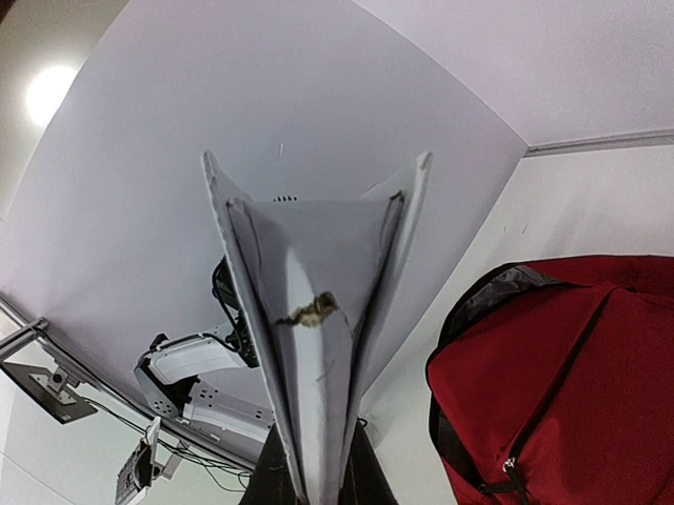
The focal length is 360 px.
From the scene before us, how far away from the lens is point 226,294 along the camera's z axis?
1.466ft

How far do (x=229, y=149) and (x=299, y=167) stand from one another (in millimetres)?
150

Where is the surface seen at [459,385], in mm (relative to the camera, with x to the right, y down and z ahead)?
(167, 170, 426)

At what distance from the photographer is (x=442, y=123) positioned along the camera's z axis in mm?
752

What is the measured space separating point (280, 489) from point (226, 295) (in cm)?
39.9

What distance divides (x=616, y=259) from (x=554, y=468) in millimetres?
265

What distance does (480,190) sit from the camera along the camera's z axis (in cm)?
78.4

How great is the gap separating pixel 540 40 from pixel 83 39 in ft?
3.775

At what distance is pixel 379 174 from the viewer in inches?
29.47

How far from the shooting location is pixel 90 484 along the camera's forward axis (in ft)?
3.286

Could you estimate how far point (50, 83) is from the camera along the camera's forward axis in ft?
2.530

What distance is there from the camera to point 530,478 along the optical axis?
0.853 ft

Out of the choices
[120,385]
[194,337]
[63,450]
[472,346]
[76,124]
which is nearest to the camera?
[472,346]

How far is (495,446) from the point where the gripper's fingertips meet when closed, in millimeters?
347

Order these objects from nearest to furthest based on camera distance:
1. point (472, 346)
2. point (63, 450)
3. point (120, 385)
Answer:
point (472, 346) < point (120, 385) < point (63, 450)

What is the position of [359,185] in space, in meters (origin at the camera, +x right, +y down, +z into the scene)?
(0.063, -0.141, 0.746)

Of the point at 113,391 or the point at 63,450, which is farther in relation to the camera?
the point at 63,450

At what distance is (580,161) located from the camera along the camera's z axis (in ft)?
1.820

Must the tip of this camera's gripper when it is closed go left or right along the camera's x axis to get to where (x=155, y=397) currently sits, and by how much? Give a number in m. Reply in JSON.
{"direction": "left", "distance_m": 0.293}

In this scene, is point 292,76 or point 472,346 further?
point 292,76

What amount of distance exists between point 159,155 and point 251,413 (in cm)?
54.1

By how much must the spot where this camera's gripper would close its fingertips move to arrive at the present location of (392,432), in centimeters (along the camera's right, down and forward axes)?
(11.5, 28.5, 52.2)

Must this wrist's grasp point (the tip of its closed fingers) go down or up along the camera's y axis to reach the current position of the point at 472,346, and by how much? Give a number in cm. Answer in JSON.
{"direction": "down", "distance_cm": 7.1}

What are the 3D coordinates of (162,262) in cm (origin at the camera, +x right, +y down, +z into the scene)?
(-35.0, 1.9, 70.9)

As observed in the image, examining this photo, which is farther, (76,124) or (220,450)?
(220,450)

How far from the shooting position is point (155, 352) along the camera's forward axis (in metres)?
0.529

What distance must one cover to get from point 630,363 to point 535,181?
531 mm
